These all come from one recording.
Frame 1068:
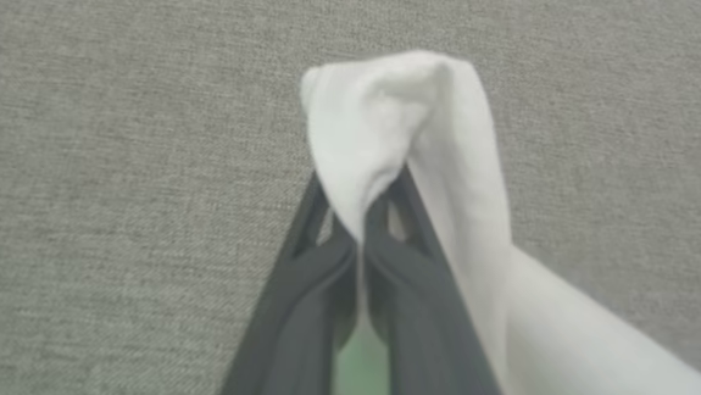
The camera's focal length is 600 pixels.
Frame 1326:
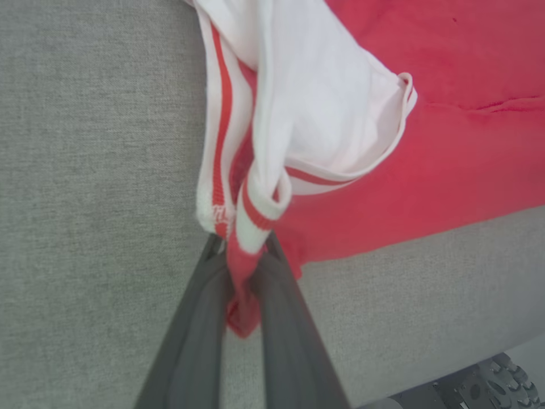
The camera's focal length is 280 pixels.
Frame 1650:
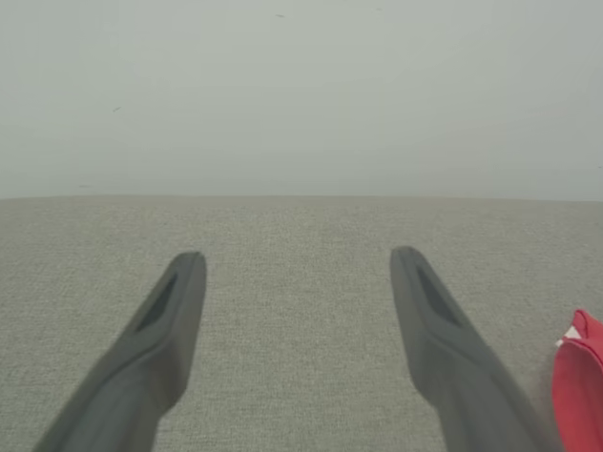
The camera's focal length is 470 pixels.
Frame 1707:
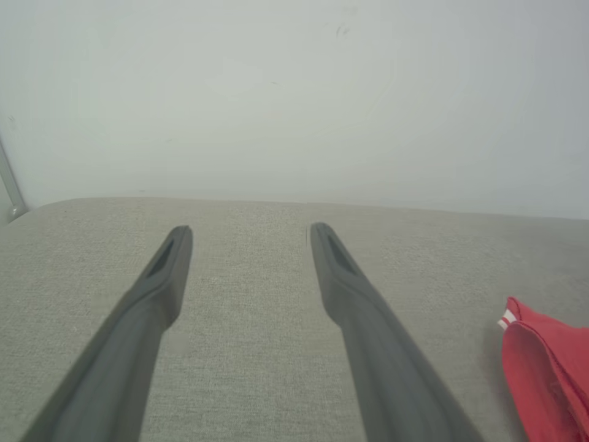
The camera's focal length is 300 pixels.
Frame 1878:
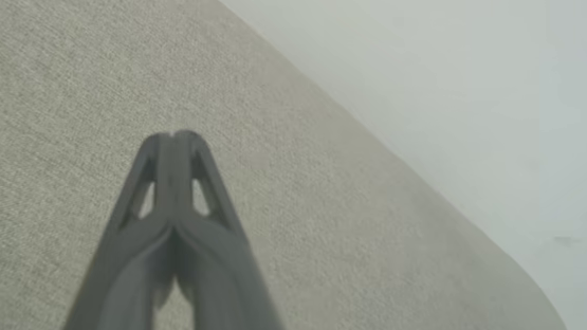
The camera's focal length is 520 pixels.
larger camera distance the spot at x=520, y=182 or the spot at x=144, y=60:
the spot at x=520, y=182
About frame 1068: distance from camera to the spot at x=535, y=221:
17.7 centimetres
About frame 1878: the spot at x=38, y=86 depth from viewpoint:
22.3 centimetres
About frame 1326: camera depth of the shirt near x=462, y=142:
20.3 centimetres
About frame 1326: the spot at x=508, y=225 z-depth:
23.0 centimetres
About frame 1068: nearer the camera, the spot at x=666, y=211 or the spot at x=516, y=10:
the spot at x=666, y=211
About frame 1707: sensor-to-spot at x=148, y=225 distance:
38.4 centimetres
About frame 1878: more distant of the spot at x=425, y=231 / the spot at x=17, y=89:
the spot at x=425, y=231
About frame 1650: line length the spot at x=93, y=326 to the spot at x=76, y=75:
41.7 centimetres
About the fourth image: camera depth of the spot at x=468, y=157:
65.0 centimetres
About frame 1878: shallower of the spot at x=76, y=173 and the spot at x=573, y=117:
the spot at x=76, y=173
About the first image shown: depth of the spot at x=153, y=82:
18.5 centimetres
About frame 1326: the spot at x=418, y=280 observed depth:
20.0 centimetres
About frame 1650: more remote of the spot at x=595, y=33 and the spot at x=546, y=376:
the spot at x=595, y=33
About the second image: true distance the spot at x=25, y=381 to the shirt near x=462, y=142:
29.7 centimetres
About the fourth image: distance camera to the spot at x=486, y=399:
23.1 centimetres
